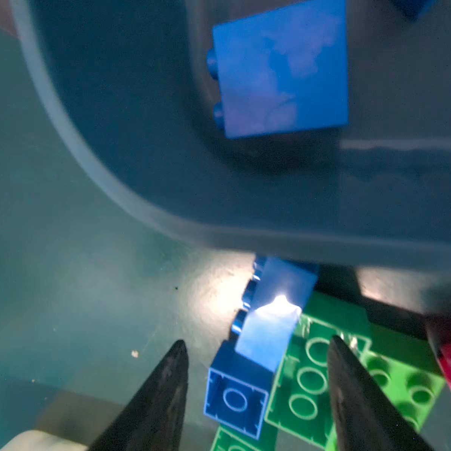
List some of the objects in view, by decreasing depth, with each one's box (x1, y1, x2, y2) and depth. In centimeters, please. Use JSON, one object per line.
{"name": "blue toy brick", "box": [204, 341, 274, 440], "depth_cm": 12.6}
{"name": "green toy brick", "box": [265, 292, 371, 448], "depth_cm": 11.8}
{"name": "green toy brick", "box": [360, 324, 445, 431], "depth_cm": 10.0}
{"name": "blue toy brick", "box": [235, 257, 319, 372], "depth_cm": 9.4}
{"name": "blue toy brick", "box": [213, 0, 348, 138], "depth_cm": 7.3}

